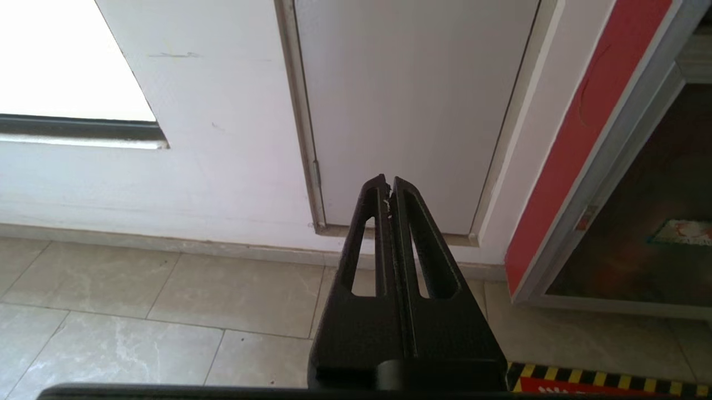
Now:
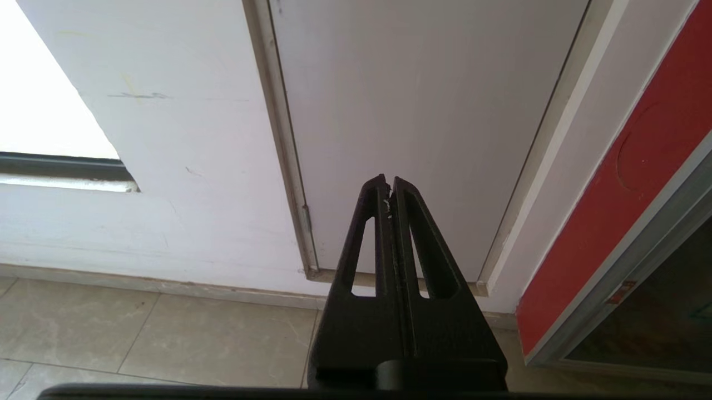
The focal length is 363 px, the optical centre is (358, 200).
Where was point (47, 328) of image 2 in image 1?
[80, 282]
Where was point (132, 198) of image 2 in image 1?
[161, 155]
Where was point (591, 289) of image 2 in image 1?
[561, 217]
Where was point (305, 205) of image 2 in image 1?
[315, 160]
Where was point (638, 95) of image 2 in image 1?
[595, 46]
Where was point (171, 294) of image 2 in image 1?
[190, 253]
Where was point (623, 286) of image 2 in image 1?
[587, 211]
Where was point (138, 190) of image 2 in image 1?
[167, 147]
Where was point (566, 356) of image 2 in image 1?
[546, 292]
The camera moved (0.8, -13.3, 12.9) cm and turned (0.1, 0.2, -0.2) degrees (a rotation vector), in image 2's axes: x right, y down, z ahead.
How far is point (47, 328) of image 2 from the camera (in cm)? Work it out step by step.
Same point in image 1: (80, 282)
Lens distortion: small
Without the rotation = (80, 282) rotated by (-0.1, -0.2, 0.2) degrees = (78, 282)
Disparity in y = 282 - 328 = -46 px
Pixels from centre = 282 - 200 = 82 px
Depth = (focal length * move down - pixels from centre * move ahead) / disparity = (363 * (-13.3) - 82 * 12.9) / (-46) = (-4827.9 - 1057.8) / (-46) = -5885.7 / (-46) = 128.0 cm
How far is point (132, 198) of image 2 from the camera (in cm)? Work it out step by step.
Same point in image 1: (161, 155)
Lens distortion: small
Without the rotation = (161, 155) rotated by (-0.1, -0.2, 0.2) degrees = (160, 155)
Disparity in y = 155 - 198 = -43 px
Pixels from centre = 155 - 200 = -45 px
Depth = (focal length * move down - pixels from centre * move ahead) / disparity = (363 * (-13.3) - (-45) * 12.9) / (-43) = (-4827.9 - (-580.5)) / (-43) = -4247.4 / (-43) = 98.8 cm
